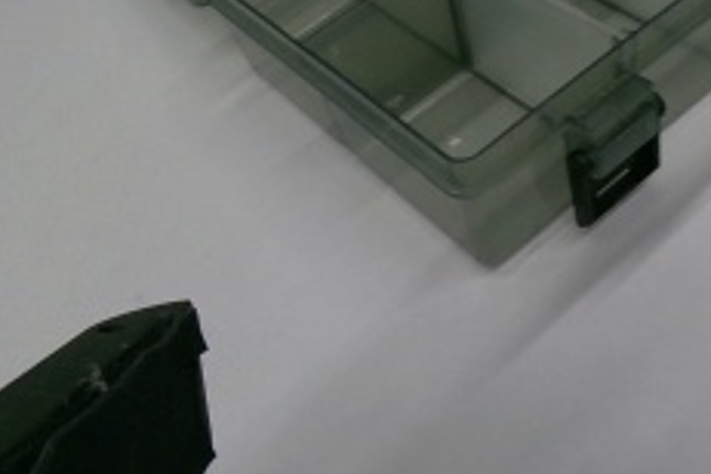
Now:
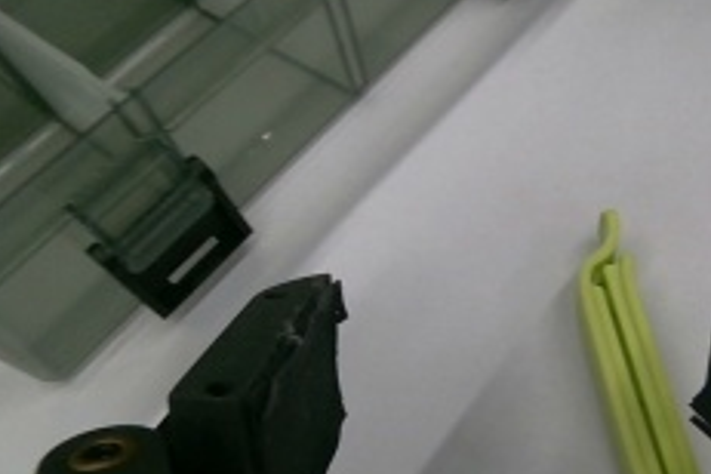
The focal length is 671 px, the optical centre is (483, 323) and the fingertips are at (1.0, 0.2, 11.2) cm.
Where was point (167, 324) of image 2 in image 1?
[579, 234]
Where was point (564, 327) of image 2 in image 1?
out of view
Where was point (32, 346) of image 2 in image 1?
[473, 233]
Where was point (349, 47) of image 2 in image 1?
out of view
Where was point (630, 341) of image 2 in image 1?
out of view
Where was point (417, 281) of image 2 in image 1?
out of view
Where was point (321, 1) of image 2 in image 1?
out of view
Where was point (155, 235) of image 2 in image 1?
[617, 151]
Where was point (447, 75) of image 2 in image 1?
out of view
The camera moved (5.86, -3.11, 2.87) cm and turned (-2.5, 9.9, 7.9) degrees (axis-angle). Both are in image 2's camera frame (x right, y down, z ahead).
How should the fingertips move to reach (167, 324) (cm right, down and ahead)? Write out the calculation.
Match in image 1: (579, 234)
Lens distortion: small
Corrected for the turn = (579, 234) rotated by (2.5, -9.9, -7.9) degrees = (448, 200)
Parallax in x = 448 - 167 = 281 px
Pixels from centre = 448 - 483 = -35 px
Depth = (focal length * move right - pixels from centre * move ahead) / parallax = (671 * 5.86 - (-35) * 2.87) / 281 = (3932.06 - (-100.45)) / 281 = 4032.51 / 281 = 14.4 cm
Right of the camera = (x - centre x) * depth / focal length = (167 - 483) * 14.4 / 671 = -6.8 cm
Down from the camera = (y - centre y) * depth / focal length = (324 - 323) * 14.4 / 671 = 0.0 cm
From the fingertips = (right, down, depth) - fingertips = (-6.8, 0.0, 14.4) - (1.0, 0.2, 11.2) = (-7.8, -0.2, 3.2) cm
If I closed now, would that point be between the fingertips? no
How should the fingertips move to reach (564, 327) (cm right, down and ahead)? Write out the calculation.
Match in image 1: out of view, so can't triangulate
Depth by eye ~ 13.7 cm
Right of the camera = (x - centre x) * depth / focal length = (564 - 483) * 13.7 / 671 = 1.7 cm
Down from the camera = (y - centre y) * depth / focal length = (327 - 323) * 13.7 / 671 = 0.1 cm
From the fingertips = (right, down, depth) - fingertips = (1.7, 0.1, 13.7) - (1.0, 0.2, 11.2) = (0.7, -0.1, 2.5) cm
If I closed now, would that point be between the fingertips? no
